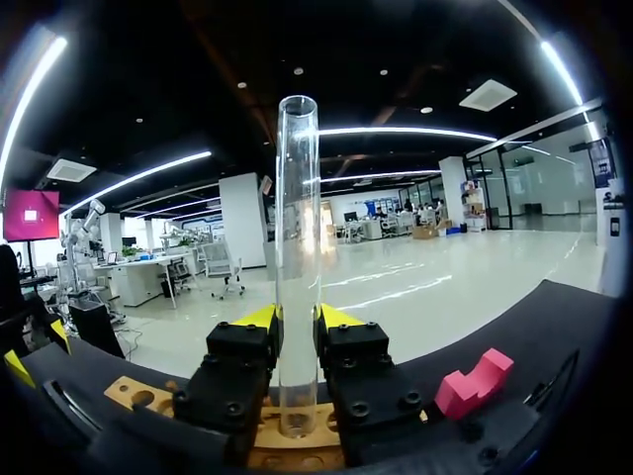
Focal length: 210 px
Q: Does pixel (x=167, y=142) appear deeper in the image than pixel (x=224, y=219)?
A: no
Q: distance pixel (x=307, y=84) and pixel (x=346, y=195)
(in meters)
A: 3.56 meters
Q: How far is pixel (x=472, y=201) from me, looking through this camera, in meters?
A: 4.41 meters
